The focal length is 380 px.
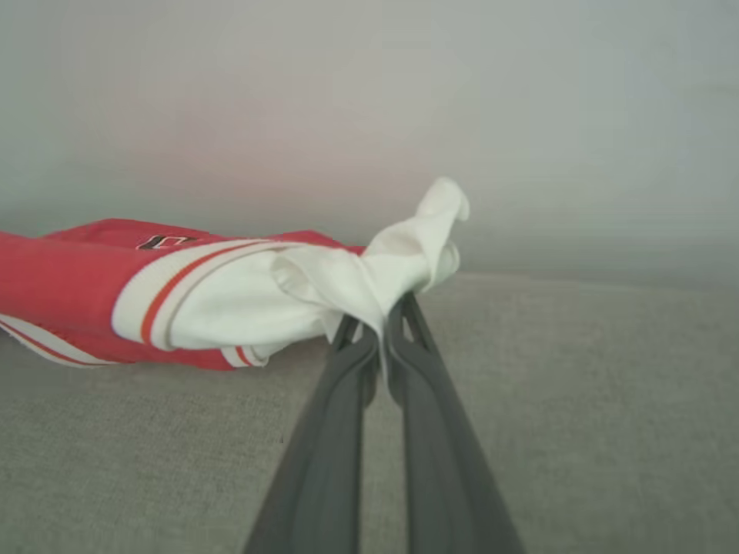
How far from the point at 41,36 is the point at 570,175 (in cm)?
46.3

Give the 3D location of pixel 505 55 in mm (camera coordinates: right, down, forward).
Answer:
(98, -161, 265)

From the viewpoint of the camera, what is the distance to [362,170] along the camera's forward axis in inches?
14.29

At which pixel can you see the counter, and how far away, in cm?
[620, 431], 17.9 cm

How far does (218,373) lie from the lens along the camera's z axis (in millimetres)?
213

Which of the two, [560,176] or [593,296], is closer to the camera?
[593,296]

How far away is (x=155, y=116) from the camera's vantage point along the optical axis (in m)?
0.34

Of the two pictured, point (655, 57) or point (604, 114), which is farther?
point (604, 114)

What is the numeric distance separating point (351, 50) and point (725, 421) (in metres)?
0.33

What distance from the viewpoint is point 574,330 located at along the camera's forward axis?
8.52 inches

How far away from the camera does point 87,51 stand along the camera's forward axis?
0.30m

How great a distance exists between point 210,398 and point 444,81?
0.894 feet

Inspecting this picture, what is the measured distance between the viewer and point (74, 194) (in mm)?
439

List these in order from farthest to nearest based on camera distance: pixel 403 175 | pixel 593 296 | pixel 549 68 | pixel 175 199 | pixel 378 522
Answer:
pixel 175 199 → pixel 403 175 → pixel 549 68 → pixel 593 296 → pixel 378 522

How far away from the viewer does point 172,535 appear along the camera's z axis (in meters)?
0.17

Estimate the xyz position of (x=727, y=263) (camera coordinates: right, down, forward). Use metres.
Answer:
(0.376, -0.014, 0.373)

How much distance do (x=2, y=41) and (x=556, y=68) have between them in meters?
0.45

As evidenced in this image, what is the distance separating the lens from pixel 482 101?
29.4cm

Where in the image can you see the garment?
(5, 269)
